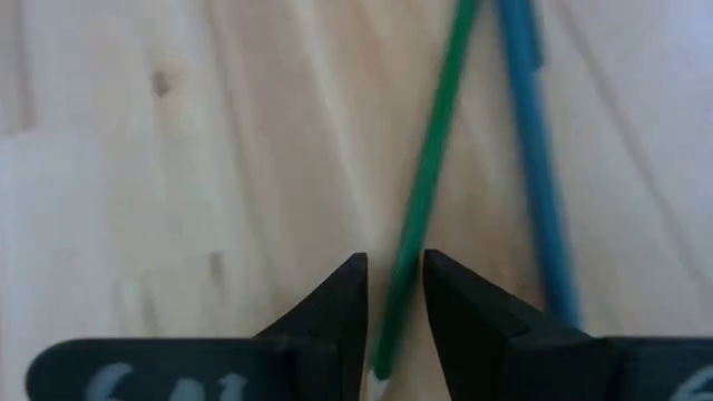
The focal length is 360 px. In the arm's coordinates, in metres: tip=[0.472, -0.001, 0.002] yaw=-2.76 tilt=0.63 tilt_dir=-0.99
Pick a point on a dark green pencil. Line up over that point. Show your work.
Dark green pencil: pixel (429, 191)
Spot straight below the gripper: (393, 267)
Error right in the picture ≈ 0.012 m
Error up in the picture ≈ 0.023 m
Picture right, in the arm's axes = (cos(yaw), sin(yaw)) = (cos(-2.76), sin(-2.76)) = (-0.928, -0.372)
Picture up, in the arm's axes = (-sin(yaw), cos(yaw)) = (0.372, -0.928)
Move = error right × picture right + error up × picture up = 0.012 × (-0.928, -0.372) + 0.023 × (0.372, -0.928) = (-0.003, -0.026) m
Goal = tip + move = (0.472, -0.001) + (-0.003, -0.026) = (0.469, -0.027) m
Distance to move = √((-0.003)² + (-0.026)²) = 0.026 m
Already lined up (within 0.02 m)? 0.026 ≥ 0.02, so no
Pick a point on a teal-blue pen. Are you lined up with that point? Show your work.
Teal-blue pen: pixel (535, 145)
Spot straight below the gripper: (393, 267)
Error right in the picture ≈ 0.046 m
Error up in the picture ≈ 0.037 m
Picture right, in the arm's axes = (cos(yaw), sin(yaw)) = (cos(-2.76), sin(-2.76)) = (-0.928, -0.372)
Picture up, in the arm's axes = (-sin(yaw), cos(yaw)) = (0.372, -0.928)
Move = error right × picture right + error up × picture up = 0.046 × (-0.928, -0.372) + 0.037 × (0.372, -0.928) = (-0.029, -0.051) m
Goal = tip + move = (0.472, -0.001) + (-0.029, -0.051) = (0.443, -0.052) m
Distance to move = √((-0.029)² + (-0.051)²) = 0.059 m
Lined up (within 0.02 m)? 0.059 ≥ 0.02, so no
